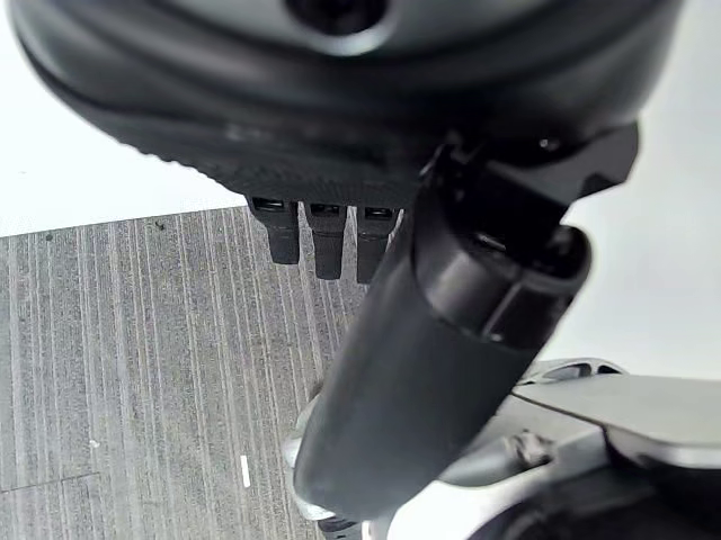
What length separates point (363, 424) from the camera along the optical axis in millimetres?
70

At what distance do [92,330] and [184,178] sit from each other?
310mm

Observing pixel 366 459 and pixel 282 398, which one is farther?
pixel 282 398

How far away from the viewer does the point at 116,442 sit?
551 millimetres

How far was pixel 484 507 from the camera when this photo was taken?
0.235 ft

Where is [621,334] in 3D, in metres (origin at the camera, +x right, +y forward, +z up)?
(0.199, 0.275, -0.041)

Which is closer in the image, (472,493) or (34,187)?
(472,493)

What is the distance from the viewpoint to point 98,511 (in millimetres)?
529

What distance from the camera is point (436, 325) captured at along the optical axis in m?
0.053

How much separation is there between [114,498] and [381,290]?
0.718m

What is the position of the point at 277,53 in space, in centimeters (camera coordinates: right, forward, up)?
(-1.3, 4.4, 3.0)

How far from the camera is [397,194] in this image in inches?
2.72

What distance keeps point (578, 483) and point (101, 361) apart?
2.348 ft

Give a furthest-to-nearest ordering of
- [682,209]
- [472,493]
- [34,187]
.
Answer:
[34,187]
[682,209]
[472,493]

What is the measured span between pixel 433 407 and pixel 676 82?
253 millimetres

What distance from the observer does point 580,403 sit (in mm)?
87

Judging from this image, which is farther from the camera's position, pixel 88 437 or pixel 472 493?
pixel 88 437

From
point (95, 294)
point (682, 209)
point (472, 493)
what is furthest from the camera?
point (95, 294)

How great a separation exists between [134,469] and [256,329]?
0.288 metres

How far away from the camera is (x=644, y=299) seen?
24.6 cm

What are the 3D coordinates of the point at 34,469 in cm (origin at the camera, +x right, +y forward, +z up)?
(-54.3, 52.7, -29.5)

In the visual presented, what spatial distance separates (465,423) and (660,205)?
0.243 metres

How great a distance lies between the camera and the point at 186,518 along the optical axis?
0.543 metres
